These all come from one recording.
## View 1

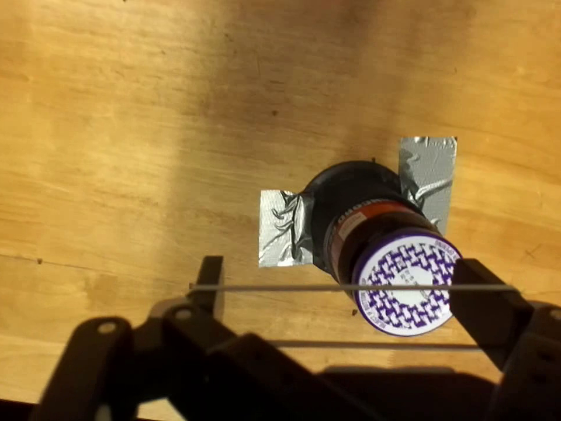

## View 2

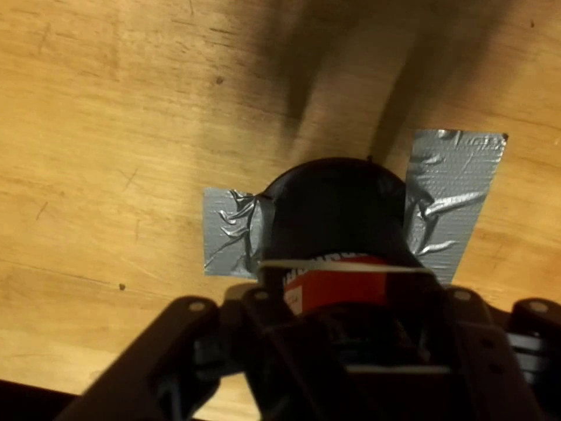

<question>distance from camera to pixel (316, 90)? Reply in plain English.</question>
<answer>It's 22.7 cm away.</answer>
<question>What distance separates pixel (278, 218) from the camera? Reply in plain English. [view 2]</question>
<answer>Close to 24.0 cm.</answer>
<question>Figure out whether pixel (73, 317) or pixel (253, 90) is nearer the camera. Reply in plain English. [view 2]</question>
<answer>Pixel (253, 90).</answer>
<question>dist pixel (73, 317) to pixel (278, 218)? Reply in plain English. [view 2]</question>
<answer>Just about 19.7 cm.</answer>
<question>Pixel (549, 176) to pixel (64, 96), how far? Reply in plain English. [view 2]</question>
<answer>About 27.5 cm apart.</answer>
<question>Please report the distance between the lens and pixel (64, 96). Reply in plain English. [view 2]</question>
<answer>About 23.1 cm.</answer>
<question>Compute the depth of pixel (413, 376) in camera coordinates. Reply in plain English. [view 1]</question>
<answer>Its depth is about 9.6 cm.</answer>
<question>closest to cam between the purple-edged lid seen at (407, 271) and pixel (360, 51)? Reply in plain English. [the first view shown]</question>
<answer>The purple-edged lid seen at (407, 271) is the nearer one.</answer>
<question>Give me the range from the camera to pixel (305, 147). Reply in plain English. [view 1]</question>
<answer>Roughly 36.3 cm.</answer>
